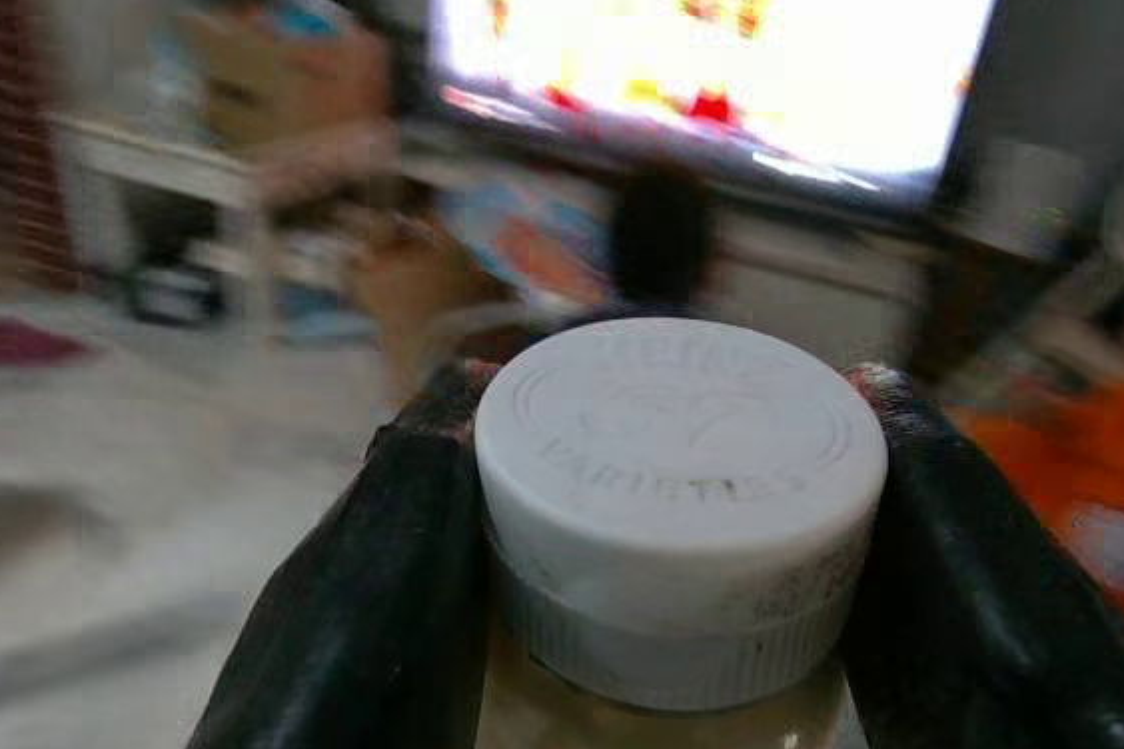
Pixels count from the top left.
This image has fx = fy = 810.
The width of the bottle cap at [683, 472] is 0.03 meters.
